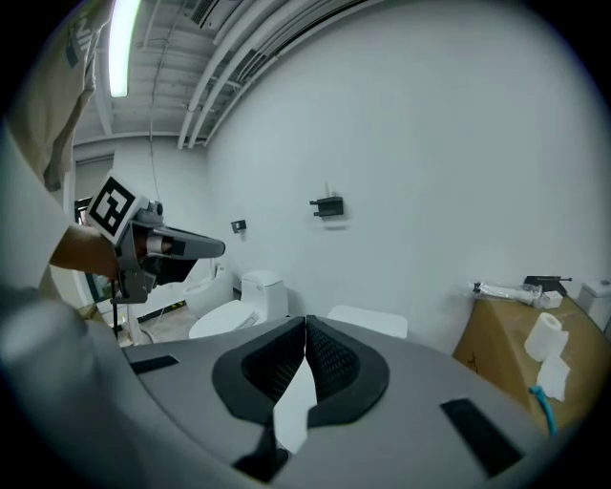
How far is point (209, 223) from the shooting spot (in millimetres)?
2101

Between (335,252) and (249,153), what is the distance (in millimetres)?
1234

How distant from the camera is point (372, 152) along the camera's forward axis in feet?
1.97

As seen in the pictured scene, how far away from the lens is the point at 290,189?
0.99m

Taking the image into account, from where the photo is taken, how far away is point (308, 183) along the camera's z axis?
0.88 meters

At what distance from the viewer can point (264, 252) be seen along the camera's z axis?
1361 mm

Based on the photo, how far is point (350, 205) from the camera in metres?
0.75

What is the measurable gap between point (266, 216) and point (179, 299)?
1915 mm

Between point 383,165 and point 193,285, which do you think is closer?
point 383,165

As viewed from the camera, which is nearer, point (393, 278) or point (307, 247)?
point (393, 278)

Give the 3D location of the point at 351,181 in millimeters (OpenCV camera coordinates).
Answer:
(248, -351, 713)

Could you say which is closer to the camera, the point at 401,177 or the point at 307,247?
the point at 401,177

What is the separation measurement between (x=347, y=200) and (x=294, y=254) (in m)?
0.57

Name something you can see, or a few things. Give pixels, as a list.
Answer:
- white wall [429, 144]

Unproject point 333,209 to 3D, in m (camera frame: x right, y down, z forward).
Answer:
(0.165, -0.220, 0.818)

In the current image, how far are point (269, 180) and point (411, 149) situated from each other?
0.99 metres

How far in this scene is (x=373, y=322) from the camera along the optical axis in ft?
1.99

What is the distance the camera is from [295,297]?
1.23m
